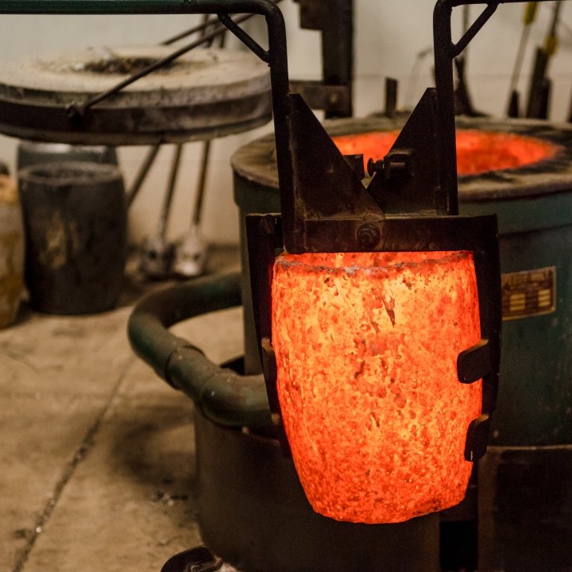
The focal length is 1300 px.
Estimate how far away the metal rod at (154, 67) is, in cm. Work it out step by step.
Opposite edges: (71, 117), (219, 25)
Real span across the view ≈ 33.0 cm
Span in the image = √((219 − 71)² + (117 − 25)²) = 174 px
Distance from the camera = focal length × real span / span in the image = 1300 × 33.0 / 174 = 246.6 cm
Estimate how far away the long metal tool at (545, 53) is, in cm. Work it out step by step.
Opposite edges: (553, 4), (539, 119)
Real span across the view ≈ 35.3 cm
Span in the image = √((553 − 539)² + (119 − 4)²) = 116 px
Distance from the camera = focal length × real span / span in the image = 1300 × 35.3 / 116 = 395.6 cm
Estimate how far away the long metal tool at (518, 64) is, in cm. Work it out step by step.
Opposite edges: (531, 2), (512, 117)
Real span across the view ≈ 38.4 cm
Span in the image = √((531 − 512)² + (117 − 2)²) = 117 px
Distance from the camera = focal length × real span / span in the image = 1300 × 38.4 / 117 = 426.7 cm
